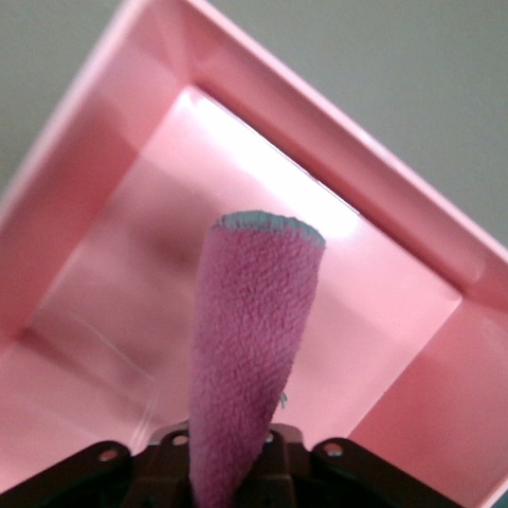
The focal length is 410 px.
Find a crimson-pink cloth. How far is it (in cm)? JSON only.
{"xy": [256, 280], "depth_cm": 11.2}
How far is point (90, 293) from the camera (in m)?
0.250
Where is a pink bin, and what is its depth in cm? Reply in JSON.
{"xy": [442, 357], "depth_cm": 25.8}
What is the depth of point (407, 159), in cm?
25.1
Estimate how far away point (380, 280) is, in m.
0.262
